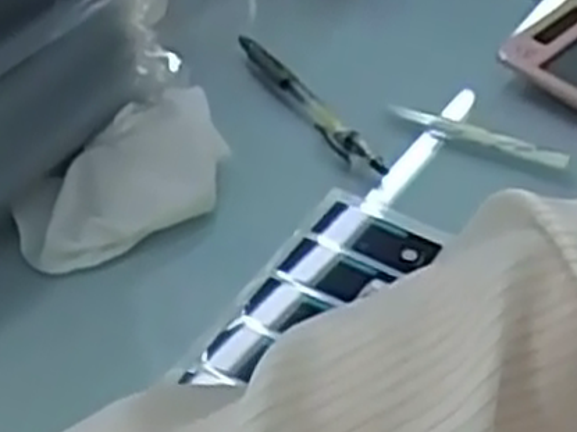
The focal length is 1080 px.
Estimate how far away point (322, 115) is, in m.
0.60
